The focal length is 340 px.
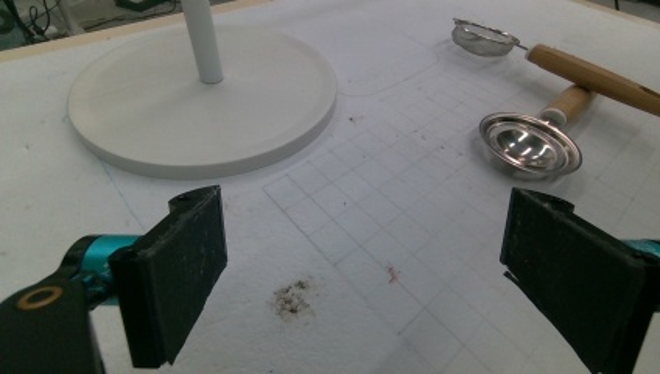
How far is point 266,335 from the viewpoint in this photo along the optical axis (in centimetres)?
15.7

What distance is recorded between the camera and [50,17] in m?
1.54

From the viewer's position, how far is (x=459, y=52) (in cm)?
37.1

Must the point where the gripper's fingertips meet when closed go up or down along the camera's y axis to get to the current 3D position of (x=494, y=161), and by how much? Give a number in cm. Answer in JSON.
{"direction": "up", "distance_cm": 2.6}

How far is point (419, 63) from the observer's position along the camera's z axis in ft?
1.14

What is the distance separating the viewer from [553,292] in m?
0.08

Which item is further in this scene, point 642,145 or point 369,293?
point 642,145

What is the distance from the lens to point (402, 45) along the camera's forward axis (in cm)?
37.1

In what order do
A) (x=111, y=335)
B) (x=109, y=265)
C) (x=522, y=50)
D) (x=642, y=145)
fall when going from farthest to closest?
(x=522, y=50), (x=642, y=145), (x=111, y=335), (x=109, y=265)

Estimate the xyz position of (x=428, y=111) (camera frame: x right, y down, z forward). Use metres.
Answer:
(0.084, -0.064, 0.289)

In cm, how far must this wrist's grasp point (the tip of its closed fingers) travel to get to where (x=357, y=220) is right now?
9.3

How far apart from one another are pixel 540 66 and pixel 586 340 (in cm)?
32.0

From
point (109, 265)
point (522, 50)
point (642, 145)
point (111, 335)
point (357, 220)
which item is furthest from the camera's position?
point (522, 50)

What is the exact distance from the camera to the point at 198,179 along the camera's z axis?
218mm

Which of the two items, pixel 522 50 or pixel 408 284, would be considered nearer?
pixel 408 284

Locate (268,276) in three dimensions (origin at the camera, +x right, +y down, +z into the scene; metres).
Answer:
(-0.032, 0.047, 0.177)

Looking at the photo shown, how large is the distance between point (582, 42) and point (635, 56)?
0.06m

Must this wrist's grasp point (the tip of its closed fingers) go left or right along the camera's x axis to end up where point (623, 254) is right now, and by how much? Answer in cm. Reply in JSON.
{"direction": "right", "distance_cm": 4.3}

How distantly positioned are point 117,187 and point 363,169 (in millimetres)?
159

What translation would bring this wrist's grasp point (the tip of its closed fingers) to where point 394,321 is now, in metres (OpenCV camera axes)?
(0.022, 0.059, 0.052)

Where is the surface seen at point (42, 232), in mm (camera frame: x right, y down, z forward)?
(-159, 25, 185)

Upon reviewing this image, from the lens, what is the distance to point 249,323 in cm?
16.0

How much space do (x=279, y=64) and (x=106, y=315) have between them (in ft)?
0.76

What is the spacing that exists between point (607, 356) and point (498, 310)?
0.393ft

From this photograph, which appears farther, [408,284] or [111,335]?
[408,284]

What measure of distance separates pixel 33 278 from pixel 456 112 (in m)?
0.31

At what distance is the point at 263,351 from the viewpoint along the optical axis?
0.500 ft
